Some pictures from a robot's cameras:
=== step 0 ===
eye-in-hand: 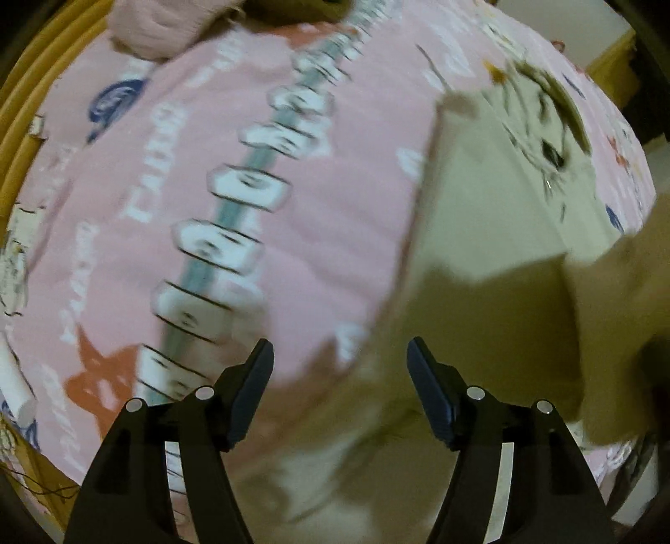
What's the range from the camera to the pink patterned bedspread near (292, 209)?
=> 0.214 m
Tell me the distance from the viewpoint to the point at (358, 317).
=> 0.198 m
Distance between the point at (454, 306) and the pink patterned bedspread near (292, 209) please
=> 0.162 m
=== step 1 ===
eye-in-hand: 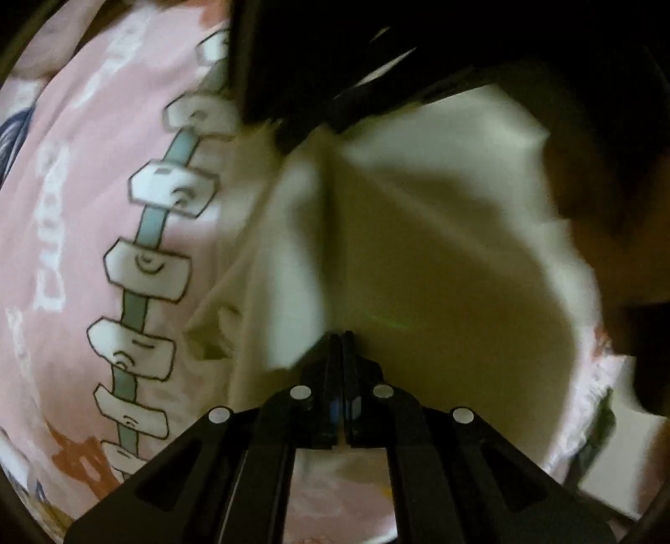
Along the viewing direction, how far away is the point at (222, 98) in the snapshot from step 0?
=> 0.223 m
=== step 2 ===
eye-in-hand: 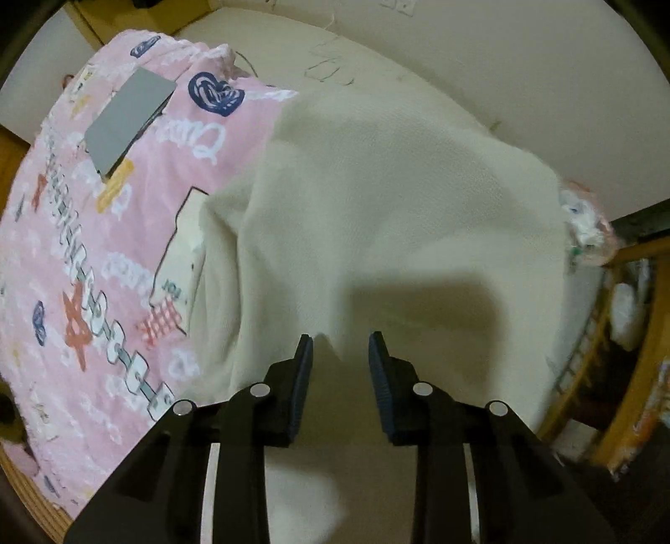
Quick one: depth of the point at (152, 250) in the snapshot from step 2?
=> 0.289 m
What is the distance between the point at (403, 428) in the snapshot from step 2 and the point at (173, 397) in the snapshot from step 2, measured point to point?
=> 0.348 m
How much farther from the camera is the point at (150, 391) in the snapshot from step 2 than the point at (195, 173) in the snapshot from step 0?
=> 0.065 m
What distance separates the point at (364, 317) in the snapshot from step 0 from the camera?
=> 0.199 m
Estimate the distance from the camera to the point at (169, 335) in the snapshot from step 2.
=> 0.283 m
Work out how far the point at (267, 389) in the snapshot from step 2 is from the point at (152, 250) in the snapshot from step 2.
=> 0.325 m
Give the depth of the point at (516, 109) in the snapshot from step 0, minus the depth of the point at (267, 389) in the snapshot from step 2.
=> 0.176 m
